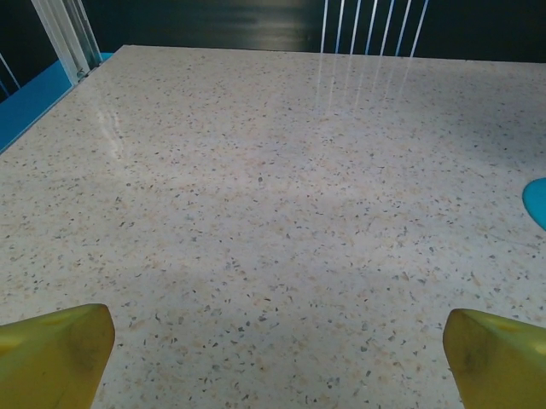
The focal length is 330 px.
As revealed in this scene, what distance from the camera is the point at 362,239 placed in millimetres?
212

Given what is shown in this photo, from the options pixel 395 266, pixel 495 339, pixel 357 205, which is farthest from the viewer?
pixel 357 205

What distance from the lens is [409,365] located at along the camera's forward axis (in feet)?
0.521

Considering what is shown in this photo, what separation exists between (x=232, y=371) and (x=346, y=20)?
393 mm

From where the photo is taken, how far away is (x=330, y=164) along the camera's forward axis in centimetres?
26.4

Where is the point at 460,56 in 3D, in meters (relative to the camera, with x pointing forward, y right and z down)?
(0.405, 0.231, -0.182)

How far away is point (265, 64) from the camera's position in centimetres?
39.6

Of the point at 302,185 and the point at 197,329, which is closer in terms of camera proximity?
the point at 197,329

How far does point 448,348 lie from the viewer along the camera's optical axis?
93 mm

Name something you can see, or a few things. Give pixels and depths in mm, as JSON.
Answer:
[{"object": "speckled beige tabletop", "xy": [256, 213], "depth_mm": 228}]

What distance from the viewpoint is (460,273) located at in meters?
0.194

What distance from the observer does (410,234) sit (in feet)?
0.703

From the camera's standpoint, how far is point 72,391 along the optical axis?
0.258 ft

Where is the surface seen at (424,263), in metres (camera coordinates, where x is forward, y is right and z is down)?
(0.199, 0.091, 0.036)

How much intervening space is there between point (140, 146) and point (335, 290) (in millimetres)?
203

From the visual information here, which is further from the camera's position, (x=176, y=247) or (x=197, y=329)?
(x=176, y=247)

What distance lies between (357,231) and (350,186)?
0.142ft

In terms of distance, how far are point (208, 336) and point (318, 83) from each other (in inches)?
11.41
